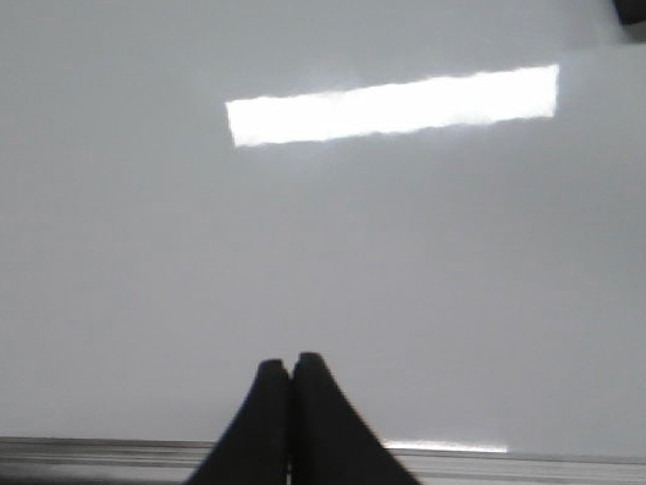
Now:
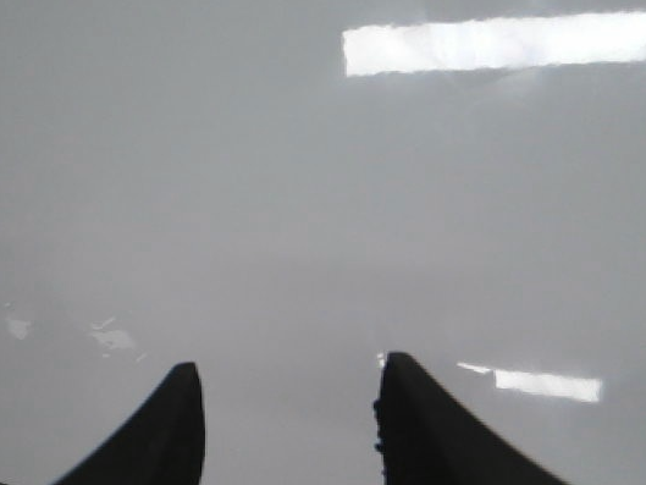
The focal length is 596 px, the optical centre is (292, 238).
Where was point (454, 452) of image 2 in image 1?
on the gripper
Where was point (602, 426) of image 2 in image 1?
[506, 247]
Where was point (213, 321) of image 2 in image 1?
[35, 183]
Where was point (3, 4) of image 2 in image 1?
out of view
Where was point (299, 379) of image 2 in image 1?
[149, 239]
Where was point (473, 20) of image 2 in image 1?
out of view
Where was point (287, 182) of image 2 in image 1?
[128, 20]
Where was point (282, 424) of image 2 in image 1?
[127, 296]
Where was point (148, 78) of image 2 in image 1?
out of view
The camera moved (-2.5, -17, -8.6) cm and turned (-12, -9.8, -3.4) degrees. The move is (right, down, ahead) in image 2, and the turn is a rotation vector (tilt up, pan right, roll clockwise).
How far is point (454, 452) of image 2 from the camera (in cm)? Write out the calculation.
Same point in image 1: it moves with the camera, so can't triangulate
Depth ~ 8.1 cm
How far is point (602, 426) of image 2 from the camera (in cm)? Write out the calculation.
Same point in image 1: (506, 247)
Lens distortion: small
Corrected for the turn = (506, 247) rotated by (12, 9.8, 3.4) degrees = (638, 133)
Shift in y = 133 - 426 = -293 px
Pixels from centre = 133 - 238 = -105 px
Depth = (focal length * move down - pixels from centre * move ahead) / shift = (596 * (-17) - (-105) * (-8.6)) / (-293) = (-10132 - 903) / (-293) = -11035 / (-293) = 37.7 cm
